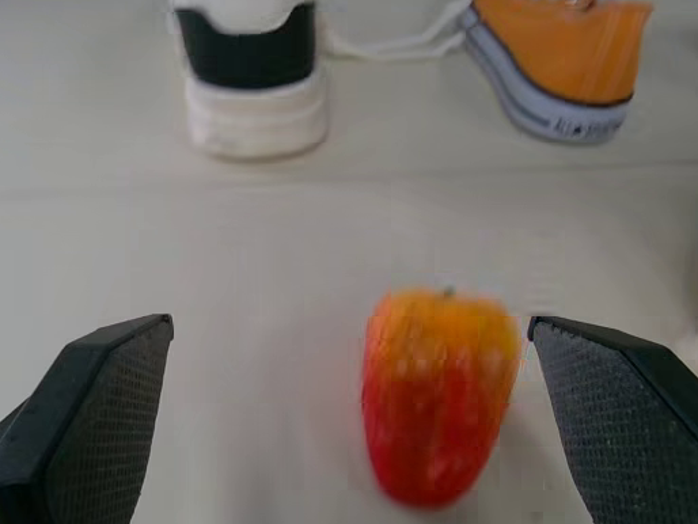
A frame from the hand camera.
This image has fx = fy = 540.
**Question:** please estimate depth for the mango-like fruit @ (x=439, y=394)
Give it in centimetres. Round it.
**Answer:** The estimated depth of the mango-like fruit @ (x=439, y=394) from the camera is 15 centimetres.

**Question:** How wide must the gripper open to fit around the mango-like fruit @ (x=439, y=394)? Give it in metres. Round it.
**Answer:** Edge to edge, the mango-like fruit @ (x=439, y=394) spans 0.04 metres.

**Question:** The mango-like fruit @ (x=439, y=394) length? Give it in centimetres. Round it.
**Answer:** The length of the mango-like fruit @ (x=439, y=394) is about 7 centimetres.

